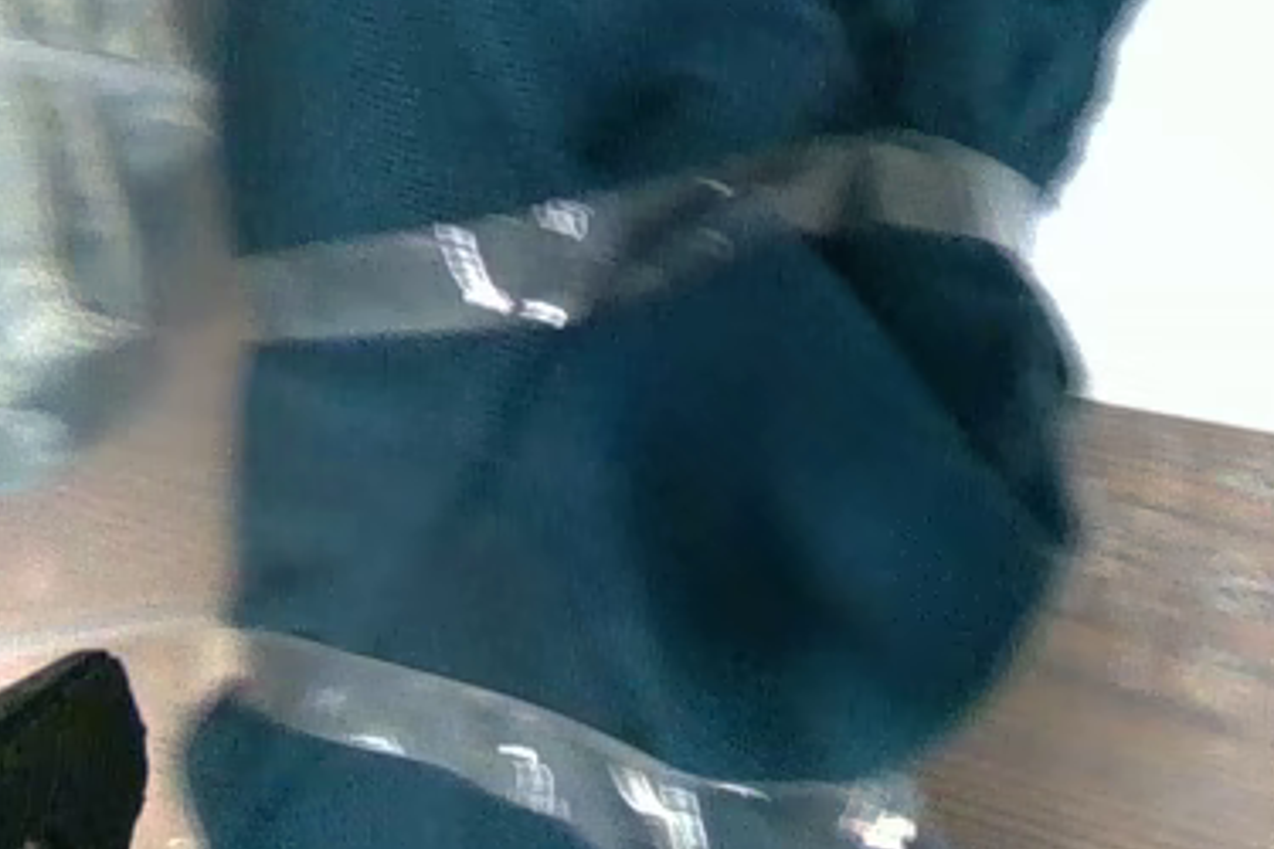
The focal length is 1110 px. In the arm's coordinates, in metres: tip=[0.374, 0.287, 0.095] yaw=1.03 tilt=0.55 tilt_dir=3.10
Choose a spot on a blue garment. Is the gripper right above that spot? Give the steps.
Blue garment: at (691, 514)
Spot straight below the gripper: (722, 648)
Gap right in the picture: about -0.004 m
Gap up in the picture: about 0.014 m
Picture right, in the arm's axes = (cos(yaw), sin(yaw)) = (cos(1.03), sin(1.03)) = (0.515, 0.857)
Picture up, in the arm's axes = (-sin(yaw), cos(yaw)) = (-0.857, 0.515)
Move = gap right * picture right + gap up * picture up = -0.004 * (0.515, 0.857) + 0.014 * (-0.857, 0.515) = (-0.014, 0.004) m
Goal = tip + move = (0.374, 0.287) + (-0.014, 0.004) = (0.360, 0.291) m
Distance to move = sqrt((-0.014)^2 + 0.004^2) = 0.015 m
Lined up (within 0.02 m)? 0.015 < 0.02, so yes
